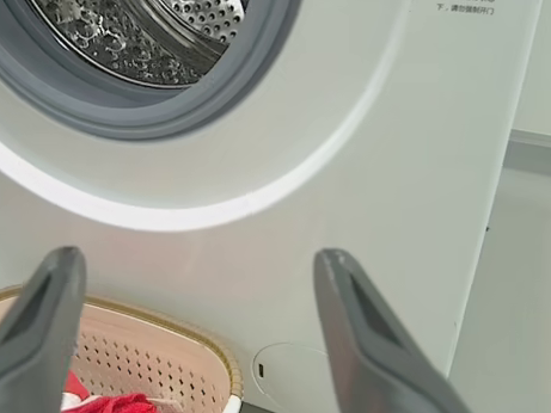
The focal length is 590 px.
* **the surface at (139,349) camera distance:** 52.1 cm.
* **farther from camera (the surface at (165,22) vs the surface at (224,386)):** The surface at (165,22).
* **farther target (the surface at (502,125), the surface at (259,214)):** The surface at (259,214).
* **Distance (the surface at (524,67), the surface at (139,349)):** 37.2 cm.
* **Euclidean the surface at (502,125)–the surface at (103,166):** 29.6 cm.
* **farther from lens, the surface at (524,67) or the surface at (103,166):** The surface at (103,166).
